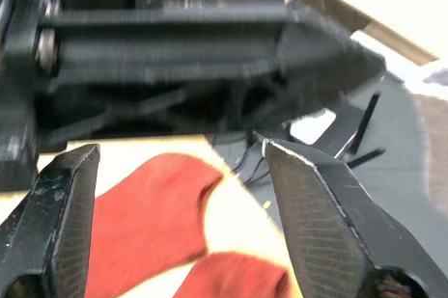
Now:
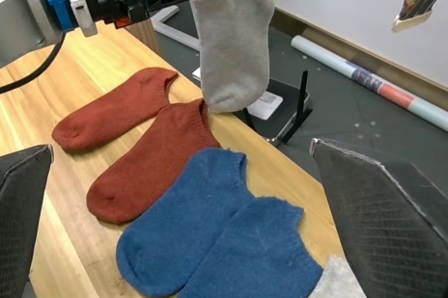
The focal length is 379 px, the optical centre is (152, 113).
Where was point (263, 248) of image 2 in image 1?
out of view
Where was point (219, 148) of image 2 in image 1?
out of view
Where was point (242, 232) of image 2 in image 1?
out of view
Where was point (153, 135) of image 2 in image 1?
out of view
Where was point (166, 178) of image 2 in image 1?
out of view
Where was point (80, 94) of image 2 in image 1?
hidden
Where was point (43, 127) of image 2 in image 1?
out of view
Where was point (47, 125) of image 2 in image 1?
out of view
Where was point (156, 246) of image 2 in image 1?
out of view
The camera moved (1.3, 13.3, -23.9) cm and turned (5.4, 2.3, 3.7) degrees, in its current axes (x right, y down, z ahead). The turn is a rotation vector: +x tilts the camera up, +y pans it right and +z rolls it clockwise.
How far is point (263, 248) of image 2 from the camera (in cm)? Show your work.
Same point in image 1: out of view, so can't triangulate
Estimated depth ≈ 33.5 cm
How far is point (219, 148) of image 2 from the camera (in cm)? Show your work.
Same point in image 1: out of view, so can't triangulate
Estimated depth ≈ 43.2 cm
